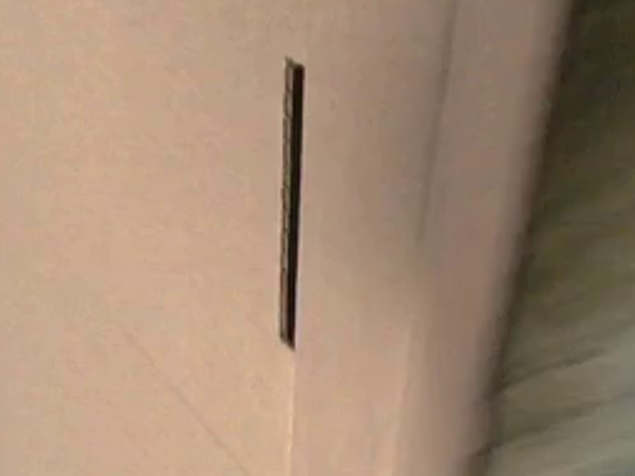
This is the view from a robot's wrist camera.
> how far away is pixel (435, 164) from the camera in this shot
6.8in
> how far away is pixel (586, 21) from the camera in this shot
5.9in
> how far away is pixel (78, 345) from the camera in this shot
11.4in
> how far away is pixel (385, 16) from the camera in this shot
6.7in
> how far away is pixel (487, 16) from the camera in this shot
6.2in
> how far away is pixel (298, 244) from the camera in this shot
8.0in
